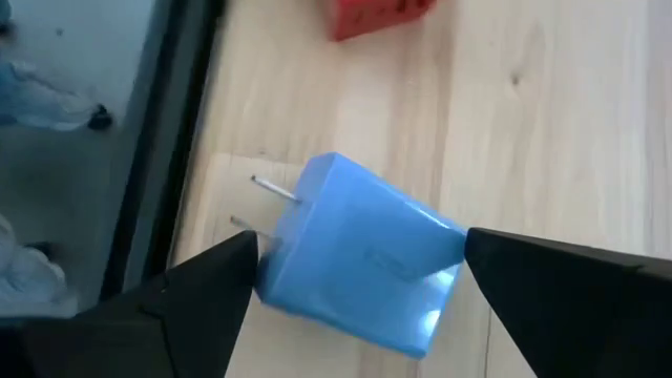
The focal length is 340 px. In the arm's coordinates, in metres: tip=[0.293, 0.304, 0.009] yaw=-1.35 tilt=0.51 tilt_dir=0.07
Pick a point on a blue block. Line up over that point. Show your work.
Blue block: at (360, 266)
Where the gripper would land: (367, 246)
Error right in the picture ≈ -0.003 m
Error up in the picture ≈ -0.005 m
Picture right, in the arm's axes = (cos(yaw), sin(yaw)) = (cos(-1.35), sin(-1.35)) = (0.219, -0.976)
Picture up, in the arm's axes = (-sin(yaw), cos(yaw)) = (0.976, 0.219)
Move = error right × picture right + error up × picture up = -0.003 × (0.219, -0.976) + (-0.005) × (0.976, 0.219) = (-0.006, 0.002) m
Goal = tip + move = (0.293, 0.304) + (-0.006, 0.002) = (0.287, 0.306) m
Distance to move = √((-0.006)² + 0.002²) = 0.006 m
Already lined up (within 0.02 m)? 0.006 < 0.02, so yes
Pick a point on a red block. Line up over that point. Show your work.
Red block: at (360, 16)
Where the gripper would land: (367, 246)
Error right in the picture ≈ 0.000 m
Error up in the picture ≈ 0.087 m
Picture right, in the arm's axes = (cos(yaw), sin(yaw)) = (cos(-1.35), sin(-1.35)) = (0.219, -0.976)
Picture up, in the arm's axes = (-sin(yaw), cos(yaw)) = (0.976, 0.219)
Move = error right × picture right + error up × picture up = 0.000 × (0.219, -0.976) + 0.087 × (0.976, 0.219) = (0.085, 0.019) m
Goal = tip + move = (0.293, 0.304) + (0.085, 0.019) = (0.378, 0.323) m
Distance to move = √(0.085² + 0.019²) = 0.087 m
Already lined up (within 0.02 m)? 0.087 ≥ 0.02, so no
